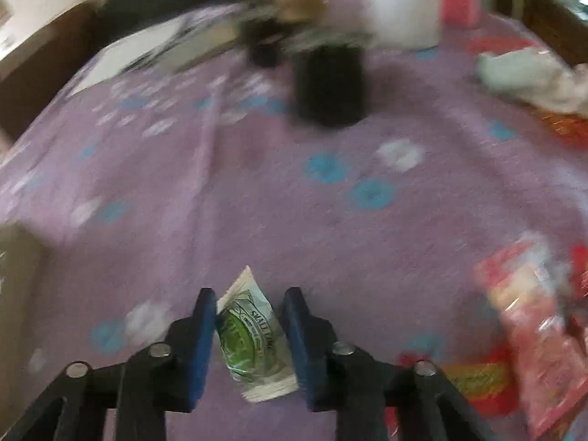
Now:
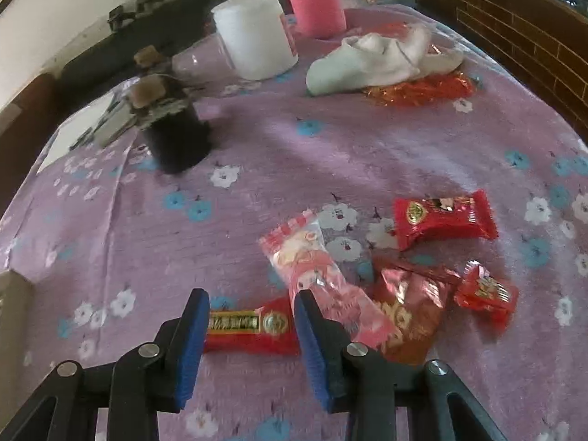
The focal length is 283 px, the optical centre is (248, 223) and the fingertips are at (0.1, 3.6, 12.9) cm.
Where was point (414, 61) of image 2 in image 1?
[581, 100]
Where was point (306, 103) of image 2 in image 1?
[482, 97]
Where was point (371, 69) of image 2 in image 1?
[546, 90]
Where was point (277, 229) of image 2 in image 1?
[498, 256]
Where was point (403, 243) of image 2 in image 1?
[577, 293]
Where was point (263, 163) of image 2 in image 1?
[451, 155]
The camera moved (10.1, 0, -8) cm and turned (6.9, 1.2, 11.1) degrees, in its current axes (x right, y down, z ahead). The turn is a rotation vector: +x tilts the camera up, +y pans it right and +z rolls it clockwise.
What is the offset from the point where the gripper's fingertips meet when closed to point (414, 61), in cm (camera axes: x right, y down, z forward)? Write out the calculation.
Match in image 1: (581, 100)
Lens distortion: too large to triangulate
Estimated depth ~ 18.0 cm
Right of the camera ~ 14.1 cm
Down from the camera ~ -13.7 cm
From the fingertips = (right, down, depth) - fingertips = (14.1, -13.7, 18.0) - (0.1, 3.6, 12.9) = (14.0, -17.3, 5.1) cm
Would the fingertips close on that exact spot? no
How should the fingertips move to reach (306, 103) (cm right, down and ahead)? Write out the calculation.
Match in image 1: (482, 97)
Lens distortion: too large to triangulate
Estimated depth ~ 23.7 cm
Right of the camera ~ 5.3 cm
Down from the camera ~ -10.9 cm
From the fingertips = (right, down, depth) - fingertips = (5.3, -10.9, 23.7) - (0.1, 3.6, 12.9) = (5.2, -14.5, 10.8) cm
Would the fingertips close on that exact spot? no
